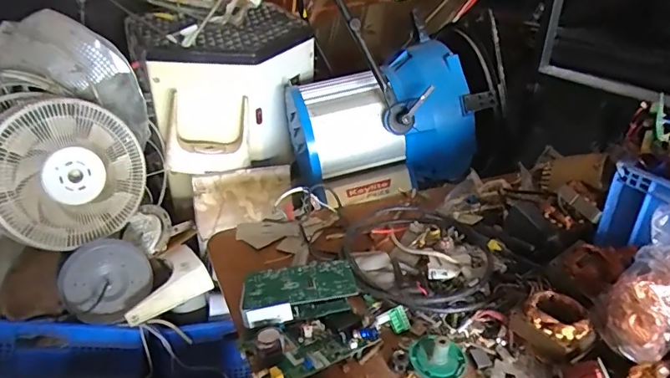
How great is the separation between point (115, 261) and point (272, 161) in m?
0.476

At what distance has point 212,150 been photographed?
1.225 m

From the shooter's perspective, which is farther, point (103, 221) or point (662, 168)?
point (103, 221)

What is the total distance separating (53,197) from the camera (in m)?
1.074

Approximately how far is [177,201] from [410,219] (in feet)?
2.779

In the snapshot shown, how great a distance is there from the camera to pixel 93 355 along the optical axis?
109.7cm

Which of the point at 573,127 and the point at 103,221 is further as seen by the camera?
the point at 573,127

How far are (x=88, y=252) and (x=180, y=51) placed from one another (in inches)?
20.40

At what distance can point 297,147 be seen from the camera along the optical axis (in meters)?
1.215

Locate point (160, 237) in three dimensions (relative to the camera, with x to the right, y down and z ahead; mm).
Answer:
(-431, 121, 1191)

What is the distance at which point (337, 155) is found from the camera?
120.1 centimetres

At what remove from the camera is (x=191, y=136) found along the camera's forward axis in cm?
129.9

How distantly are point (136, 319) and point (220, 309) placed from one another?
0.768 ft

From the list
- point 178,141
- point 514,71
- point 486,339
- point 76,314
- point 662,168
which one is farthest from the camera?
point 514,71

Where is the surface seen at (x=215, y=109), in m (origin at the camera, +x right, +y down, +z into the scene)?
(-0.309, -0.203, 1.241)

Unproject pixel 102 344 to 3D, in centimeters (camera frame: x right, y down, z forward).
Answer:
(-52.8, 35.4, 109.4)

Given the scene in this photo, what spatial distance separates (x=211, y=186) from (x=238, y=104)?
219 mm

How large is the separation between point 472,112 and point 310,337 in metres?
0.739

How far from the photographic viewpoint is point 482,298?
65.9 centimetres

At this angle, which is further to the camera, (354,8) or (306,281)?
(354,8)

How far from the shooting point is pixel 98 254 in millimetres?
1139

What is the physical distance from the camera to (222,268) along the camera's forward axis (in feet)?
2.594

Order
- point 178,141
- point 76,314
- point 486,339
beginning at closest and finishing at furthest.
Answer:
point 486,339 → point 76,314 → point 178,141
